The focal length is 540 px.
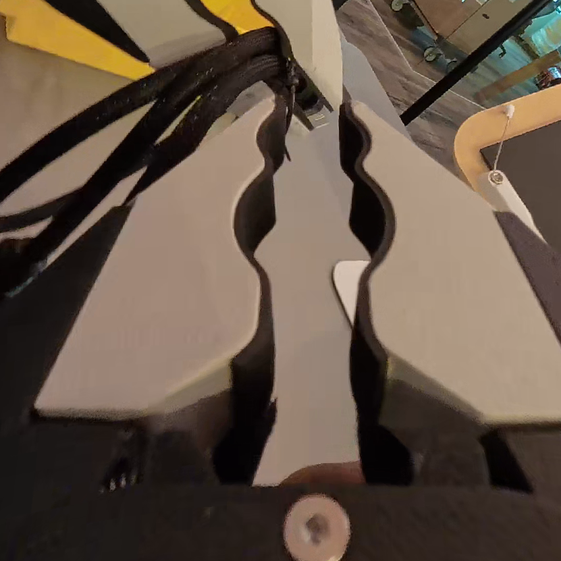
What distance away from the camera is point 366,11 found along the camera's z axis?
3521mm

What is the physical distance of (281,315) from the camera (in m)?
0.463

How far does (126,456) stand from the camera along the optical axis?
6.8 centimetres

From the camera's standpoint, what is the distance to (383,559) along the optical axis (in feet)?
0.178

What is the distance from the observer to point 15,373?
0.242 feet

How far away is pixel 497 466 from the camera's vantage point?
0.066 metres
